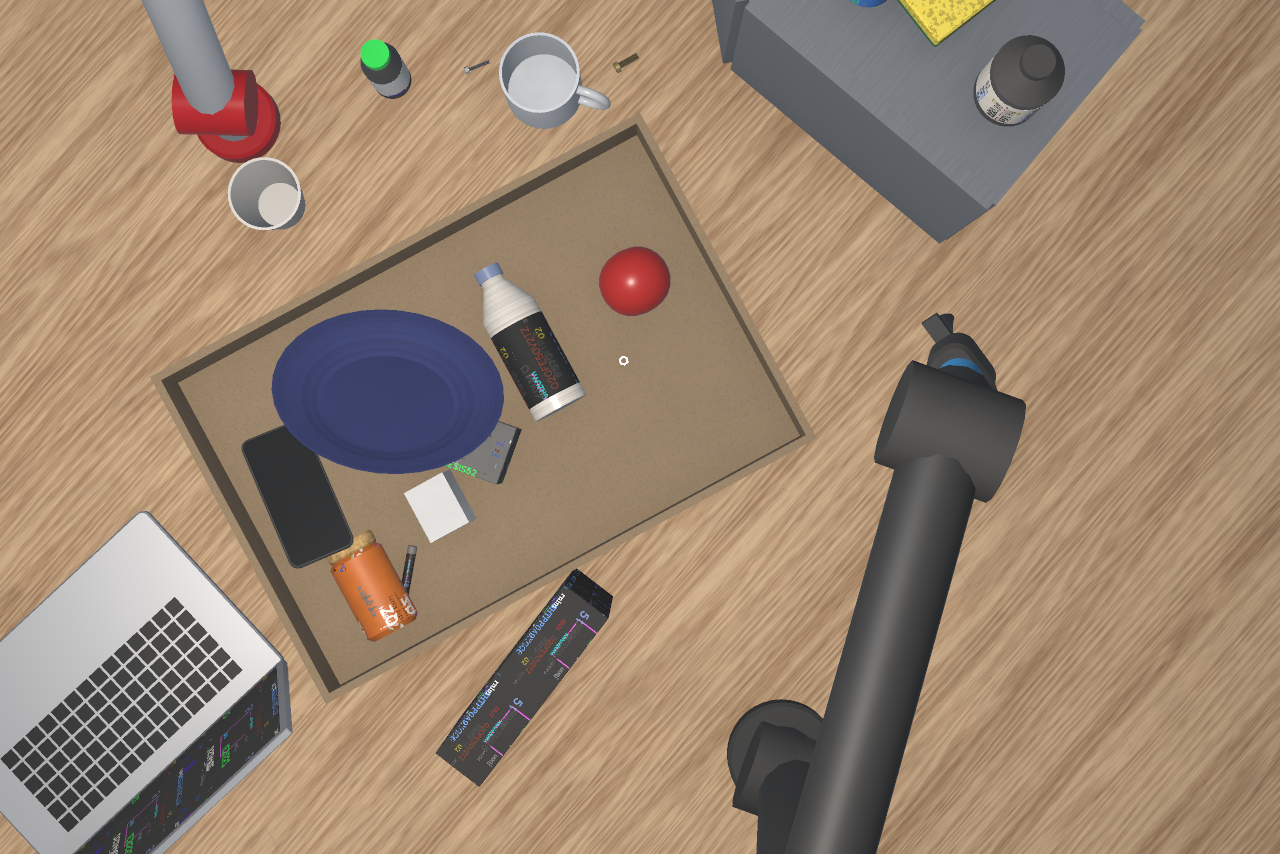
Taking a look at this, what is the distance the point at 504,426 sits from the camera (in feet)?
6.426

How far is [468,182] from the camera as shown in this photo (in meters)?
2.050

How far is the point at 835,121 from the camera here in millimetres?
1903

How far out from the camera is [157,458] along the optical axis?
2046 mm

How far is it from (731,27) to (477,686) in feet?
2.522

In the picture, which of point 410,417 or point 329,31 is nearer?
point 410,417

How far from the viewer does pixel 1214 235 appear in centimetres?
204.8

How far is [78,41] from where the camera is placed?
2.053 meters

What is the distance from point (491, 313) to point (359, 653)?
1.338ft

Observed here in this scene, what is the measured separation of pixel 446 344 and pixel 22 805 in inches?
27.41

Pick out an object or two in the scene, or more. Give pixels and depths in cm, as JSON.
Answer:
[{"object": "cup", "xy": [266, 195], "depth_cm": 204.6}, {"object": "bottle", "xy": [385, 69], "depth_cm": 193.8}]

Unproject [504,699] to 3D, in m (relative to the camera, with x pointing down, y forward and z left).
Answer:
(0.262, 1.762, 0.130)

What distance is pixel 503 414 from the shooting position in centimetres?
204.3

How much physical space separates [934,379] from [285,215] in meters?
0.848

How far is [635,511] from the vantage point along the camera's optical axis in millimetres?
2041

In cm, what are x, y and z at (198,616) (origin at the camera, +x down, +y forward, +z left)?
(21.0, 203.1, 49.0)
